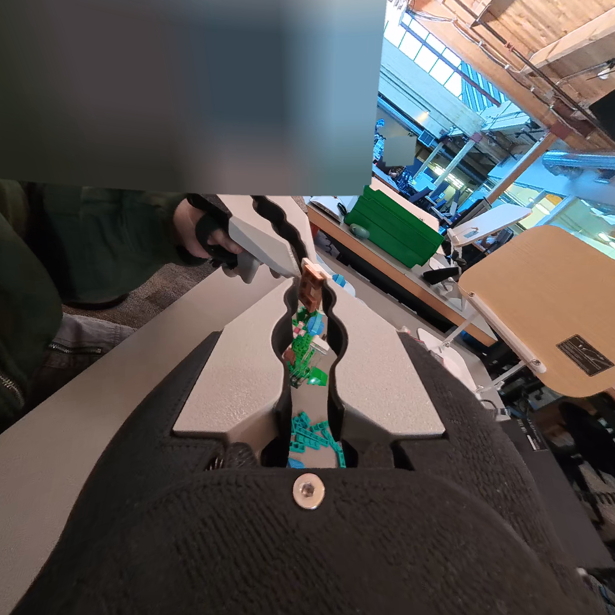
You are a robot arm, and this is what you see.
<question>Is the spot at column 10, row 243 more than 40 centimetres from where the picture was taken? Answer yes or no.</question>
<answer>no</answer>
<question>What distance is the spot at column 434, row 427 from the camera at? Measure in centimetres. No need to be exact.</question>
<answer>6 centimetres</answer>
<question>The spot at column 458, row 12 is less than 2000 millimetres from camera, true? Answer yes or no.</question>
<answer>no</answer>
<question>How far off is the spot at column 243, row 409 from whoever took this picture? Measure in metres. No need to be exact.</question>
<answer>0.07 metres</answer>
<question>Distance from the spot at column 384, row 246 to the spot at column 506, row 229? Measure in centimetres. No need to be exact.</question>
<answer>276 centimetres</answer>
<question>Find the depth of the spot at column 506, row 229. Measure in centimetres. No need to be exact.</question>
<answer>278 centimetres</answer>
